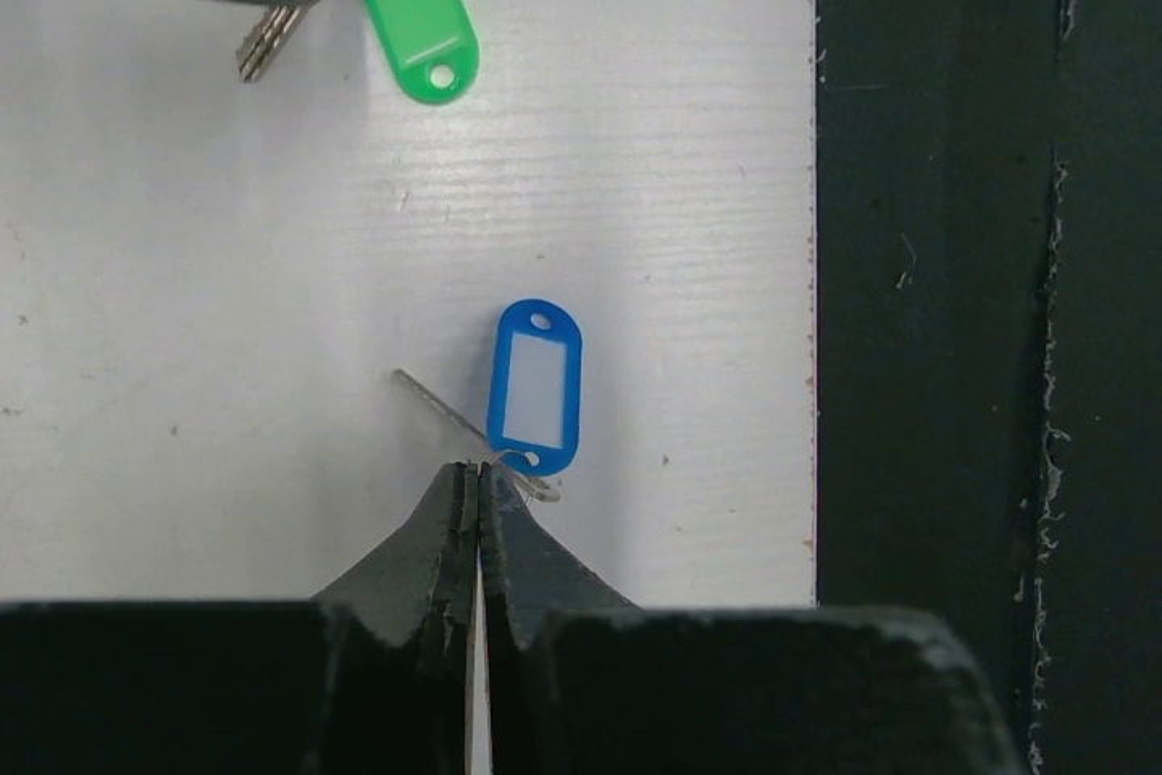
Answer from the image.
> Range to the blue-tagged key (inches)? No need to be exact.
7 inches or so.
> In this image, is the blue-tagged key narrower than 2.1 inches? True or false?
True.
